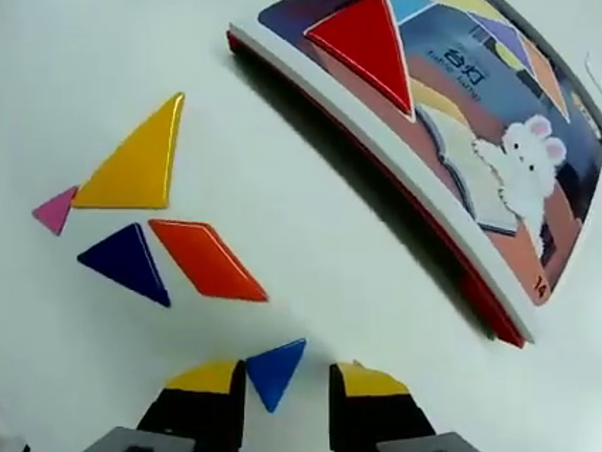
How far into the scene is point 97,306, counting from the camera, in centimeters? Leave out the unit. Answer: 11.8
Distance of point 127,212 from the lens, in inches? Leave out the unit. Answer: 4.9
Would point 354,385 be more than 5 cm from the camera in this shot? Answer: yes
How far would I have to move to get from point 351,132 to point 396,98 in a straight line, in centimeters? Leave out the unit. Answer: 2.6
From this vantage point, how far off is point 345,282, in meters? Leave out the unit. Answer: 0.125
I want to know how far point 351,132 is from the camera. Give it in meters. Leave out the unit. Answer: 0.112
